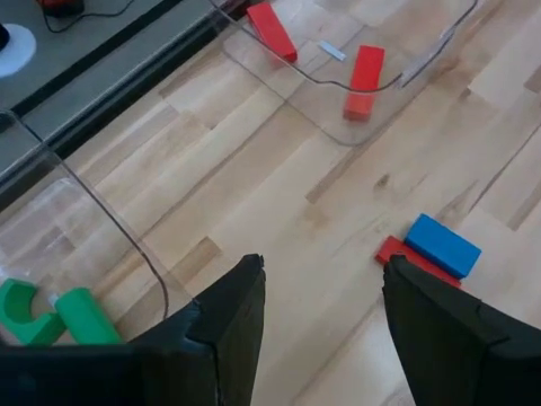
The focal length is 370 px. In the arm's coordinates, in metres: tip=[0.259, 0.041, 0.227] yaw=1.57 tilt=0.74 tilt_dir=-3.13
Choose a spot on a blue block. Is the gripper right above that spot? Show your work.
Blue block: at (448, 249)
Where the gripper would land: (308, 327)
Offset right in the image ~ 0.122 m
Offset up in the image ~ 0.060 m
Image right, in the arm's axes = (cos(yaw), sin(yaw)) = (cos(1.57), sin(1.57)) = (0.001, 1.000)
Image up, in the arm's axes = (-sin(yaw), cos(yaw)) = (-1.000, 0.001)
Move = offset right * image right + offset up * image up = 0.122 * (0.001, 1.000) + 0.060 * (-1.000, 0.001) = (-0.060, 0.122) m
New position = tip + move = (0.259, 0.041) + (-0.060, 0.122) = (0.199, 0.163) m
Length of the move = sqrt((-0.060)**2 + 0.122**2) = 0.136 m
Lined up (within 0.02 m)? 0.136 >= 0.02, so no
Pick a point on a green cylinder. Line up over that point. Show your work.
Green cylinder: at (89, 325)
Where the gripper would land: (308, 327)
Offset right in the image ~ -0.186 m
Offset up in the image ~ 0.000 m
Image right, in the arm's axes = (cos(yaw), sin(yaw)) = (cos(1.57), sin(1.57)) = (0.001, 1.000)
Image up, in the arm's axes = (-sin(yaw), cos(yaw)) = (-1.000, 0.001)
Move = offset right * image right + offset up * image up = -0.186 * (0.001, 1.000) + 0.000 * (-1.000, 0.001) = (0.000, -0.186) m
New position = tip + move = (0.259, 0.041) + (0.000, -0.186) = (0.259, -0.145) m
Length of the move = sqrt(0.000**2 + (-0.186)**2) = 0.186 m
Lined up already (within 0.02 m)? 0.186 >= 0.02, so no
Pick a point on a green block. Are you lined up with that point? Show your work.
Green block: at (36, 332)
Where the gripper would land: (308, 327)
Offset right in the image ~ -0.230 m
Offset up in the image ~ -0.005 m
Image right, in the arm's axes = (cos(yaw), sin(yaw)) = (cos(1.57), sin(1.57)) = (0.001, 1.000)
Image up, in the arm's axes = (-sin(yaw), cos(yaw)) = (-1.000, 0.001)
Move = offset right * image right + offset up * image up = -0.230 * (0.001, 1.000) + (-0.005) * (-1.000, 0.001) = (0.005, -0.230) m
New position = tip + move = (0.259, 0.041) + (0.005, -0.230) = (0.264, -0.189) m
Length of the move = sqrt(0.005**2 + (-0.230)**2) = 0.230 m
Lined up (within 0.02 m)? 0.230 >= 0.02, so no
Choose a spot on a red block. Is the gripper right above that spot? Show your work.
Red block: at (370, 58)
Where the gripper would land: (308, 327)
Offset right in the image ~ 0.075 m
Offset up in the image ~ 0.283 m
Image right, in the arm's axes = (cos(yaw), sin(yaw)) = (cos(1.57), sin(1.57)) = (0.001, 1.000)
Image up, in the arm's axes = (-sin(yaw), cos(yaw)) = (-1.000, 0.001)
Move = offset right * image right + offset up * image up = 0.075 * (0.001, 1.000) + 0.283 * (-1.000, 0.001) = (-0.283, 0.075) m
New position = tip + move = (0.259, 0.041) + (-0.283, 0.075) = (-0.024, 0.116) m
Length of the move = sqrt((-0.283)**2 + 0.075**2) = 0.293 m
Lined up (within 0.02 m)? 0.293 >= 0.02, so no
